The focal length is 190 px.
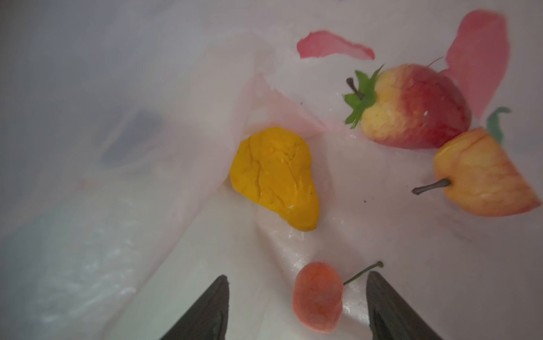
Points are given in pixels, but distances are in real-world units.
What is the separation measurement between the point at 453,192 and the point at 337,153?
3.18 inches

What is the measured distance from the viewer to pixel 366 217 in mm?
153

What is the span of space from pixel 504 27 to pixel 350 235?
0.620ft

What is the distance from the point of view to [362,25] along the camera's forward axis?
0.193 meters

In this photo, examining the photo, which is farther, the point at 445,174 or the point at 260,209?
the point at 260,209

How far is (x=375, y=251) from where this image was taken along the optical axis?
146 mm

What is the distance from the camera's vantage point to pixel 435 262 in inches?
5.23

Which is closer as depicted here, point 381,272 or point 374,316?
point 374,316

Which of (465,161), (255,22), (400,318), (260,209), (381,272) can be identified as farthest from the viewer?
(255,22)

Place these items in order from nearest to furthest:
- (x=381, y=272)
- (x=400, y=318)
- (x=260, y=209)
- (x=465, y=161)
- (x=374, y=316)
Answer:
1. (x=400, y=318)
2. (x=374, y=316)
3. (x=465, y=161)
4. (x=381, y=272)
5. (x=260, y=209)

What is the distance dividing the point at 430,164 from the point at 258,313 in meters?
0.176

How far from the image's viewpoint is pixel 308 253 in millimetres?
159

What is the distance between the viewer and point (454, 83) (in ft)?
0.454

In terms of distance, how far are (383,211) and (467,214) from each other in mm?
52

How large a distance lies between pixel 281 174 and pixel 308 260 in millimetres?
71

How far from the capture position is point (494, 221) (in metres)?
0.126

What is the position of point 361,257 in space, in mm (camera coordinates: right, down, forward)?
(63, 62, 147)

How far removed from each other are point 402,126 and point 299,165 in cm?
8.1

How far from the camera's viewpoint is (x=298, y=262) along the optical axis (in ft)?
0.523

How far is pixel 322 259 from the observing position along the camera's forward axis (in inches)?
6.10

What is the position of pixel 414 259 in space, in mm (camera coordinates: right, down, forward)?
(97, 59, 137)

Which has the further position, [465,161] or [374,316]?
[465,161]

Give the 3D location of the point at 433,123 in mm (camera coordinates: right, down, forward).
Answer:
(108, -32, 133)
